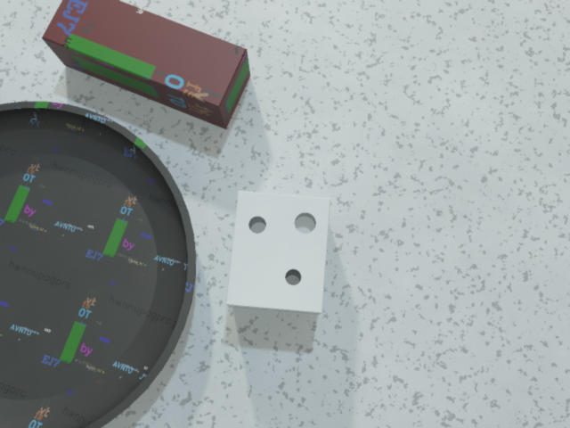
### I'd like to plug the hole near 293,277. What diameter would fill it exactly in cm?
~0.9cm

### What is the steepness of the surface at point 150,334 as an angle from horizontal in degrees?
~23°

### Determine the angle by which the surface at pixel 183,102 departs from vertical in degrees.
~0°

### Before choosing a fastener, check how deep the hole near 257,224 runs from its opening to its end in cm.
~1.8cm

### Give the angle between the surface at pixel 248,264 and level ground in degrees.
~0°

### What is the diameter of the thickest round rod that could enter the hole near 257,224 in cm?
~1.0cm

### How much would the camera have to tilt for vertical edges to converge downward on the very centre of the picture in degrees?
~12°

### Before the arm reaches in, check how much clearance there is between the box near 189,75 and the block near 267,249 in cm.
~5.0cm

